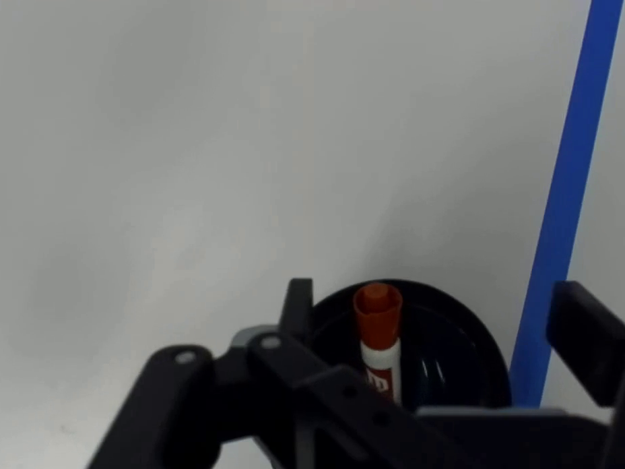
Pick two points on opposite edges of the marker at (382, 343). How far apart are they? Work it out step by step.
Physical size ≈ 1.6 cm
Edges: (360, 343), (399, 343)
Size in the image = 399 − 360 = 39 px
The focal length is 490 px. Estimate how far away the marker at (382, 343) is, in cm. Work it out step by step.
Depth = focal length × physical size ÷ size in the image = 490 × 1.6 ÷ 39 = 20.1 cm
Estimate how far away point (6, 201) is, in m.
0.273
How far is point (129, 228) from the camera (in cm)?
28.0
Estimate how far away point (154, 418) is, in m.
0.091
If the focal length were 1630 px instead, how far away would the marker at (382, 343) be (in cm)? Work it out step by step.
Depth = focal length × physical size ÷ size in the image = 1630 × 1.6 ÷ 39 = 66.9 cm
